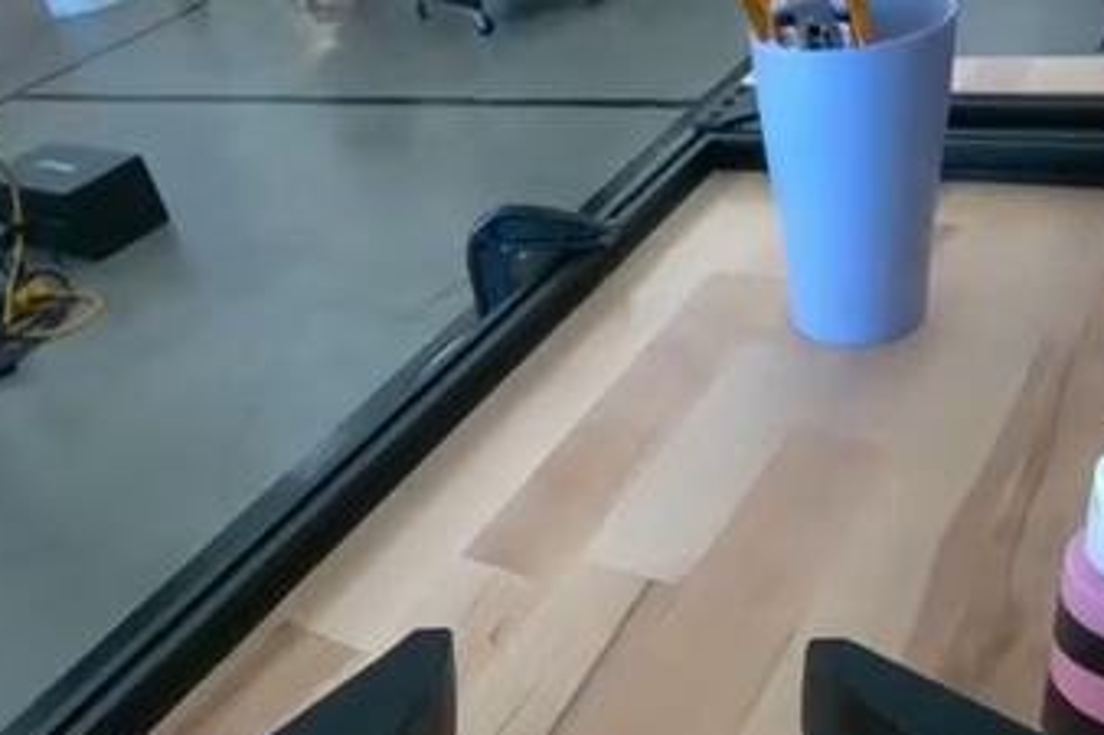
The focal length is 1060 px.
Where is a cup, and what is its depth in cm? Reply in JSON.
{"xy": [854, 158], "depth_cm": 40.0}
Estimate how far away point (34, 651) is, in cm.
173.7
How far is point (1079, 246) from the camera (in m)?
0.482
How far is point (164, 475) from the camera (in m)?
2.064
